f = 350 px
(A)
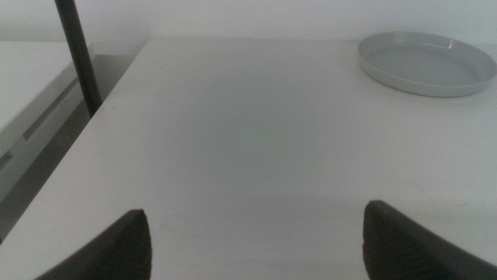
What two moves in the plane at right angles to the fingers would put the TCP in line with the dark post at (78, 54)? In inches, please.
7.5 inches left, then 0.5 inches up
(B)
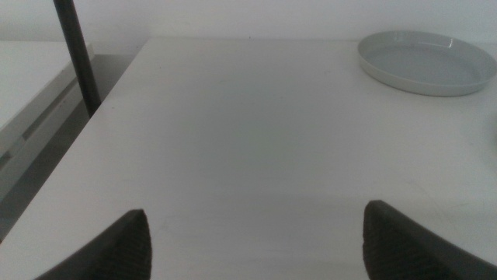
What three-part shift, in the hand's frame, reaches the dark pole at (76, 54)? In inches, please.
7.6 inches left, then 0.6 inches up, then 11.9 inches forward
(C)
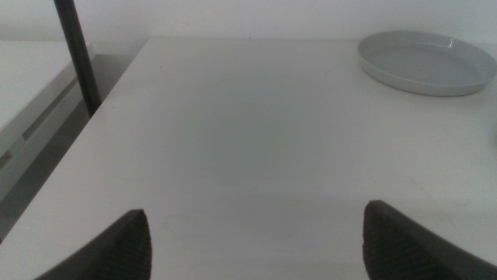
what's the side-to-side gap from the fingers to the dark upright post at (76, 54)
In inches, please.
7.6 inches left
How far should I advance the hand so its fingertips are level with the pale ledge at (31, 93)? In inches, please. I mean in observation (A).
about 13.6 inches
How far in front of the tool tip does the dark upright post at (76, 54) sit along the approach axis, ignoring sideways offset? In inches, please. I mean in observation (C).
about 11.9 inches
